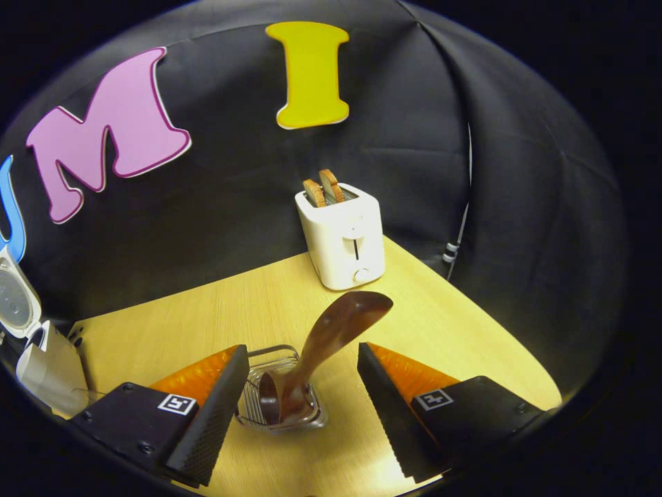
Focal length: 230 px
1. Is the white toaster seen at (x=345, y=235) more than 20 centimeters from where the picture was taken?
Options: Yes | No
Yes
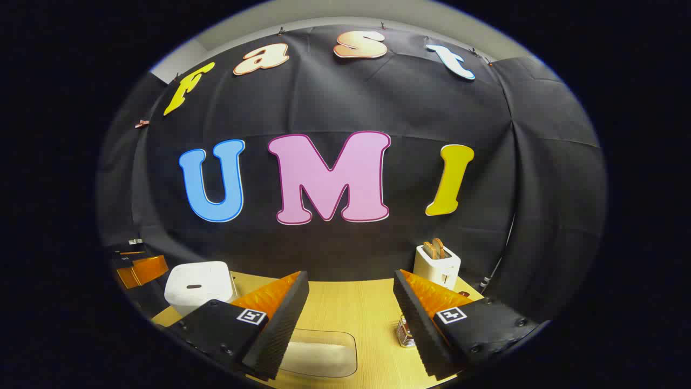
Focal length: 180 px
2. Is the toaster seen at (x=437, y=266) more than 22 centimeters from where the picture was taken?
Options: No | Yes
Yes
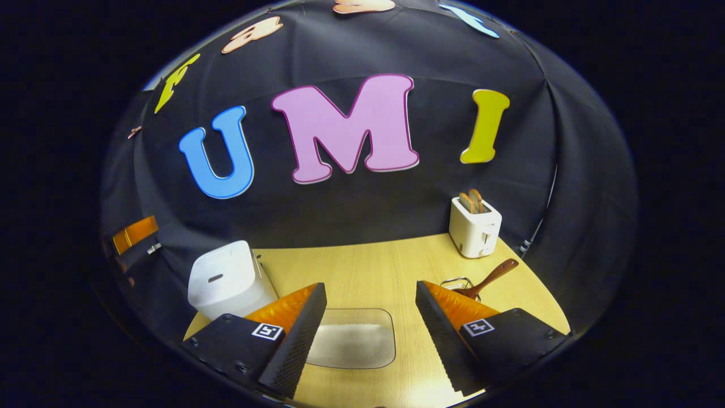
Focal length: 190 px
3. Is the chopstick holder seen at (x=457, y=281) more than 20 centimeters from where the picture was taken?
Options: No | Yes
Yes
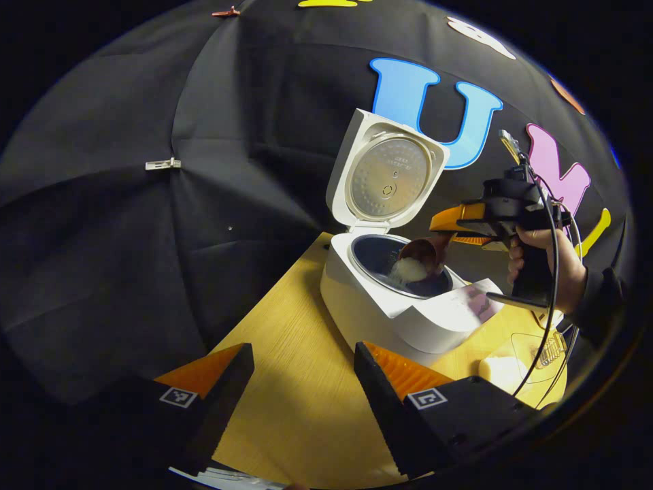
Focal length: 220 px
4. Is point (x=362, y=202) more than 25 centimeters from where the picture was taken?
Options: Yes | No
Yes
